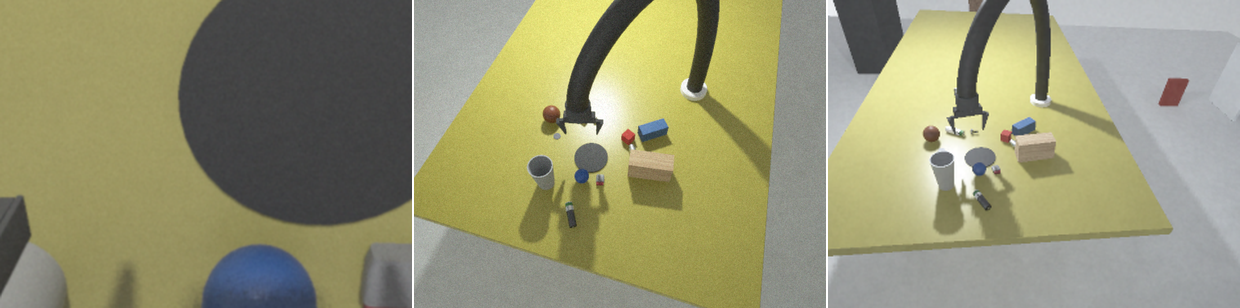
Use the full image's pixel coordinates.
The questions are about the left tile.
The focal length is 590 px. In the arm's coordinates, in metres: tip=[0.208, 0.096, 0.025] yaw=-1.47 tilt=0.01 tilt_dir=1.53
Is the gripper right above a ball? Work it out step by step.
Ball: pixel (259, 294)
Spot straight below the gripper: (258, 35)
Gap right in the image ~ 0.001 m
Gap up in the image ~ -0.082 m
Image right, in the arm's axes = (cos(yaw), sin(yaw)) = (cos(-1.47), sin(-1.47)) = (0.101, -0.995)
Image up, in the arm's axes = (-sin(yaw), cos(yaw)) = (0.995, 0.101)
Move = gap right * image right + gap up * image up = 0.001 * (0.101, -0.995) + (-0.082) * (0.995, 0.101) = (-0.081, -0.009) m
New position = tip + move = (0.208, 0.096) + (-0.081, -0.009) = (0.127, 0.087) m
Distance to move = sqrt((-0.081)**2 + (-0.009)**2) = 0.081 m
Lined up (within 0.02 m)? 0.081 >= 0.02, so no
